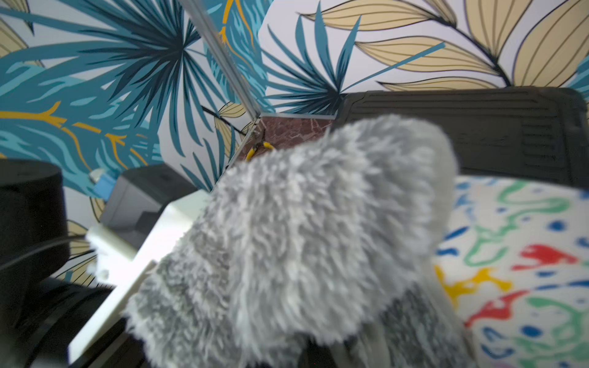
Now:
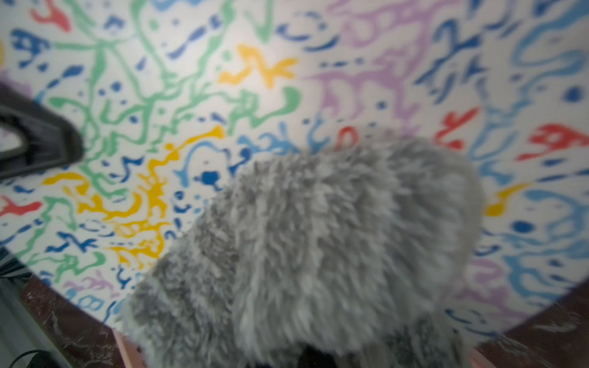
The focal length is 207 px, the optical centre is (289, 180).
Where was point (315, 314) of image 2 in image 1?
moved
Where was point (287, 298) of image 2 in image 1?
moved
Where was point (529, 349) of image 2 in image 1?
out of view
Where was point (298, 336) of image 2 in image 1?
moved
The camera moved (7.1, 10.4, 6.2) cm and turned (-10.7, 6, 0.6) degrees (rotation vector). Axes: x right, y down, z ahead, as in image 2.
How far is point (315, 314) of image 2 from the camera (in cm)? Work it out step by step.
Match in image 1: it moved, so can't triangulate
Depth by eye ≈ 6.3 cm
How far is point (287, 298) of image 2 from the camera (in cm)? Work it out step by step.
Match in image 1: it moved, so can't triangulate
Depth by eye ≈ 6.6 cm
